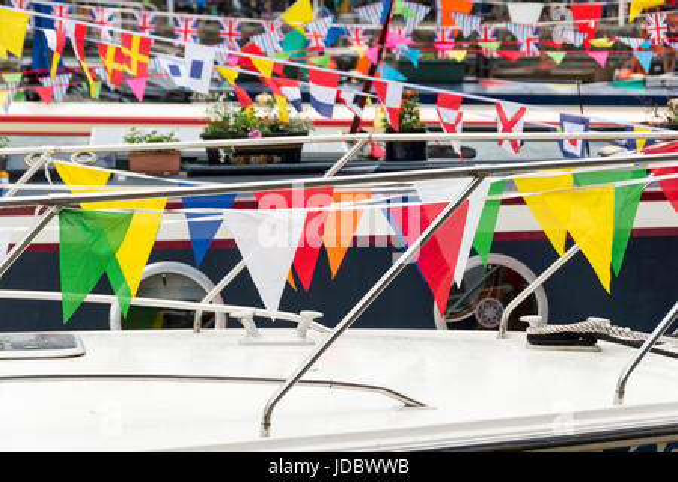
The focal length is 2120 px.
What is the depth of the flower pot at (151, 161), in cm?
1431.2
